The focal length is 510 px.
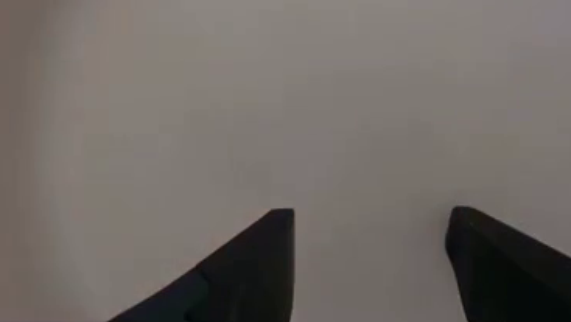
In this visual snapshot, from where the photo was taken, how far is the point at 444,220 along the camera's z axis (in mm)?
153

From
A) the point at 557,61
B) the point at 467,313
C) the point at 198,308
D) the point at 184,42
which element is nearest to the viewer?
the point at 198,308

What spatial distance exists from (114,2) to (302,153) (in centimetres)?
7.3

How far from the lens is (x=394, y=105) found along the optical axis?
0.147 metres

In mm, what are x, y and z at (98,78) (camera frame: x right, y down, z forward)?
(-58, -26, 165)

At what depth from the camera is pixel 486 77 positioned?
138mm

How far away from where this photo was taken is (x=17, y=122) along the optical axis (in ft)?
0.540

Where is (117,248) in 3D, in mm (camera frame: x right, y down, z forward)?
(-56, 29, 177)

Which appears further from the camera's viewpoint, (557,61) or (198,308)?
(557,61)

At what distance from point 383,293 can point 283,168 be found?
53 millimetres

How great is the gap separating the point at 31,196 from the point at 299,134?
8.8 cm

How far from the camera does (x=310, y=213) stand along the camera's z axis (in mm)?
162

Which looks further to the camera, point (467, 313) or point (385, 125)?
point (385, 125)

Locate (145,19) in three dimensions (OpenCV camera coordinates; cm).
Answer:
(-4.2, -4.3, 15.6)

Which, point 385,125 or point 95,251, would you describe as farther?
point 95,251

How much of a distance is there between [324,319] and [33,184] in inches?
4.12

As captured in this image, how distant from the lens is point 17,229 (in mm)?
168

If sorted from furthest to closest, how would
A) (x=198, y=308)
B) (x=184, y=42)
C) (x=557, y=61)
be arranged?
1. (x=184, y=42)
2. (x=557, y=61)
3. (x=198, y=308)

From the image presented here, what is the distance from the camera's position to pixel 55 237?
0.567ft

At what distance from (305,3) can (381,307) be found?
100 millimetres

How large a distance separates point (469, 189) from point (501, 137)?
1.8 cm

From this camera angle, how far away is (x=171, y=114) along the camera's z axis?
0.533ft

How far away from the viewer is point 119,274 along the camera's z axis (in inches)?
7.01
